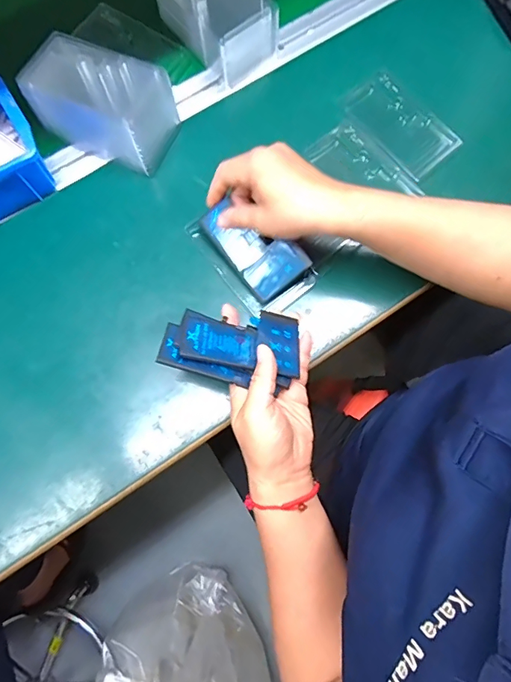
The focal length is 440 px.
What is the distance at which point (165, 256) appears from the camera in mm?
440

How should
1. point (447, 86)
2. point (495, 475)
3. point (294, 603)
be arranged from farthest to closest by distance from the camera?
1. point (447, 86)
2. point (294, 603)
3. point (495, 475)

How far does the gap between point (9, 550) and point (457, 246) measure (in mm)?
459

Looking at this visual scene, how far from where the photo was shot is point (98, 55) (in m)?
0.41

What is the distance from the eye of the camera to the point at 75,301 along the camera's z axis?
0.43 metres

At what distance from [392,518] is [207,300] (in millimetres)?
255

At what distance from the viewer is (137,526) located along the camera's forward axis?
3.348ft

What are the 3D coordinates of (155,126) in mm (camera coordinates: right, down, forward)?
(-105, -226, 460)

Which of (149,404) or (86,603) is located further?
(86,603)

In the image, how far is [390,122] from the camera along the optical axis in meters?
0.47

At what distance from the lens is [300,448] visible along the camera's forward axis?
36.7 centimetres

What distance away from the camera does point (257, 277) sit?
0.42 m

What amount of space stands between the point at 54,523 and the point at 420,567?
1.010 feet

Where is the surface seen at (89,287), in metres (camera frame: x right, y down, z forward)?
(-0.165, -0.053, 0.434)

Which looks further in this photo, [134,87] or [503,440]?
[134,87]

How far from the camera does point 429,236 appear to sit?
35.8cm

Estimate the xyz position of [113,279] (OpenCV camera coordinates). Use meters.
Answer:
(-0.142, -0.062, 0.436)

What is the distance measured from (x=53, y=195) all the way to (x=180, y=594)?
788mm

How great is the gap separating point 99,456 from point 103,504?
0.04 metres

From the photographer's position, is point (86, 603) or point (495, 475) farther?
point (86, 603)

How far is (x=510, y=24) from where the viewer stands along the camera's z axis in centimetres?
49.2

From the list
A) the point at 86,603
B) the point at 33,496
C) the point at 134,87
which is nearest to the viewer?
the point at 33,496

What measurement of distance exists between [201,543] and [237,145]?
2.975ft
